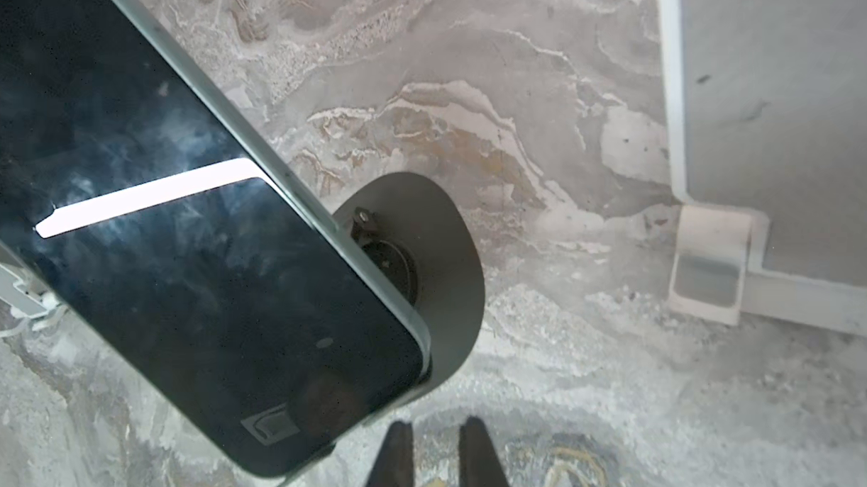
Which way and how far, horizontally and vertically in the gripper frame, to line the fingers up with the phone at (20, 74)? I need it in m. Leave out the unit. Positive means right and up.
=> [-0.092, 0.058]
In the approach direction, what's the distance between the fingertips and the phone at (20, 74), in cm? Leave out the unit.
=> 4.6
